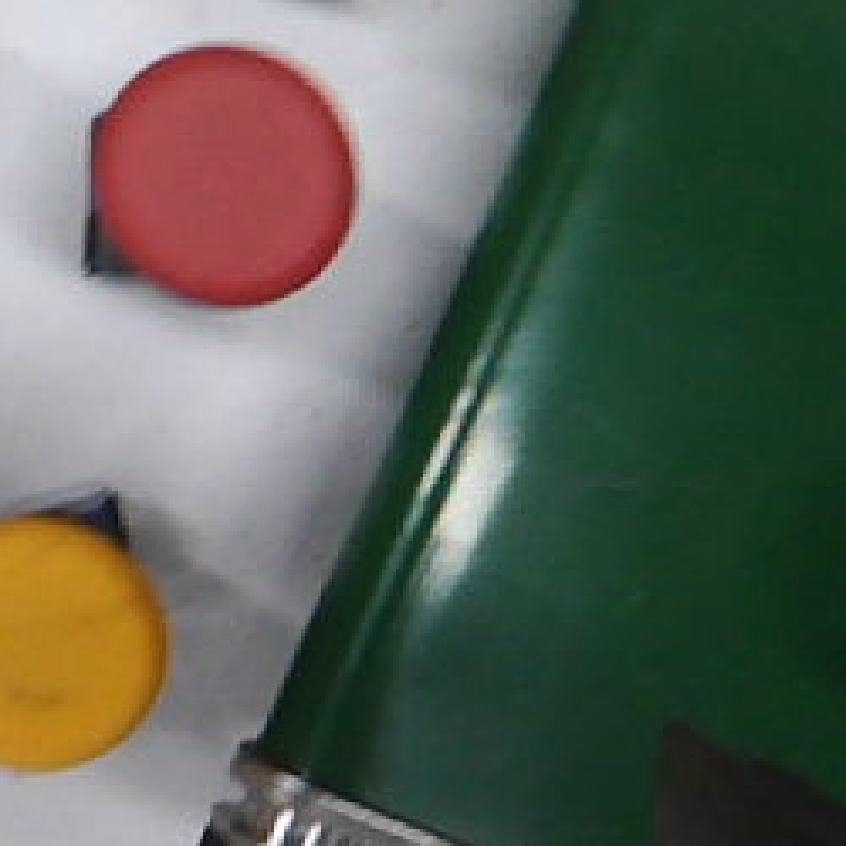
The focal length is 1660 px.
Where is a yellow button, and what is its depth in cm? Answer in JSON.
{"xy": [42, 644], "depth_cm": 24.1}
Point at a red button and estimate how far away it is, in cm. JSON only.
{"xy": [221, 160], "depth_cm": 23.6}
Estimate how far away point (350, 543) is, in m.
0.258
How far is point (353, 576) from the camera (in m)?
0.254
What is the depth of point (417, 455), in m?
0.252
